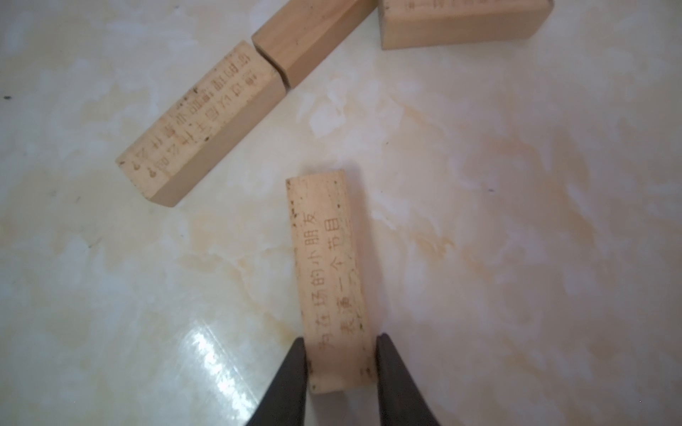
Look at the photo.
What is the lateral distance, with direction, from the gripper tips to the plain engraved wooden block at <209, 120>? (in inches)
2.2 left
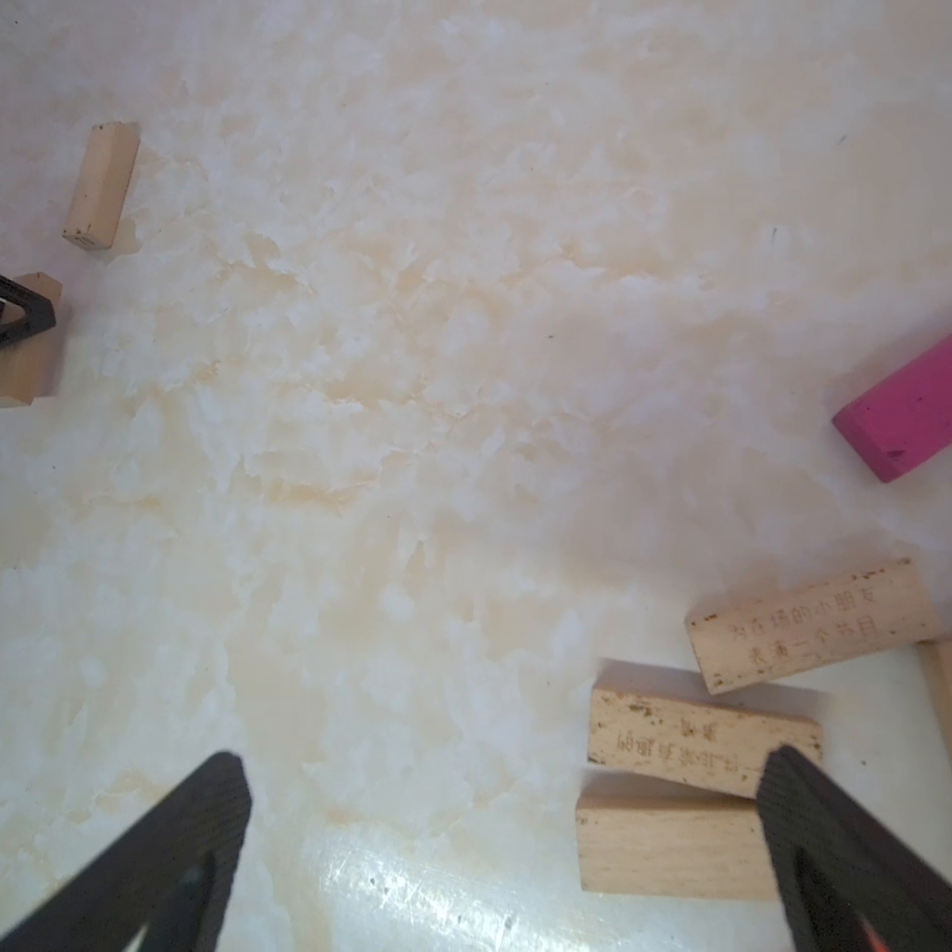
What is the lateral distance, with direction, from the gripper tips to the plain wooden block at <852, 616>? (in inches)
4.7 right
